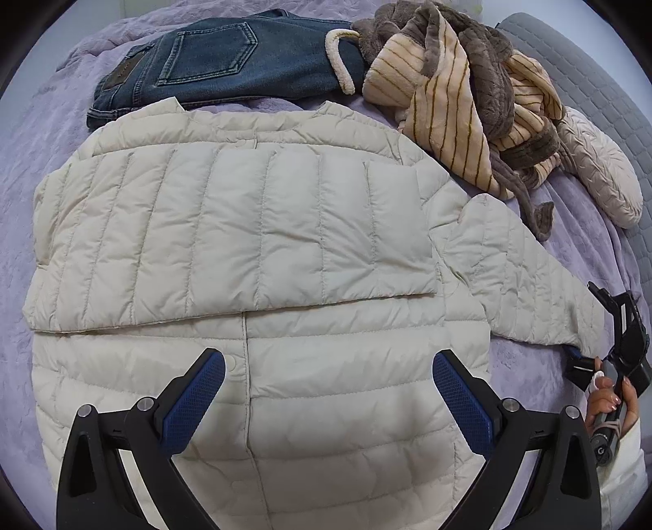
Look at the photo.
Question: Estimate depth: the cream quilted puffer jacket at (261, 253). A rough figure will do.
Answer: About 16 centimeters.

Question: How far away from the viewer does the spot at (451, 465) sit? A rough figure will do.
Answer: About 14 centimeters.

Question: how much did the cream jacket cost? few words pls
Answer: Can't tell from the photo.

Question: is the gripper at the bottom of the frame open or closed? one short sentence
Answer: The gripper is open.

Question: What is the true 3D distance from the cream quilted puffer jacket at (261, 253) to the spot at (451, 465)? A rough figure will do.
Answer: About 21 centimeters.

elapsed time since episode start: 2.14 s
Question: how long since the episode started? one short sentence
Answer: It has been 2.14 s since the episode started.

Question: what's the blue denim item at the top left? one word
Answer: Jeans

